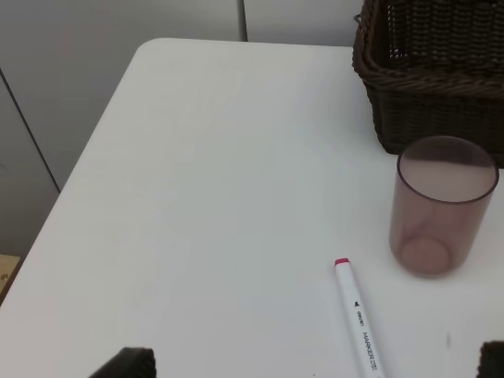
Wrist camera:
Can you tell me if the cup @ [442, 205] is too wide for a gripper that opens to 100 mm? Yes or no?
Answer: No.
Where the marker @ [368, 346] currently is, that's where the cup @ [442, 205] should go; what's the move in the camera's left/right, up/down and forward/back directions? Answer in mm.
Answer: 42 to the left, 89 down, 18 forward
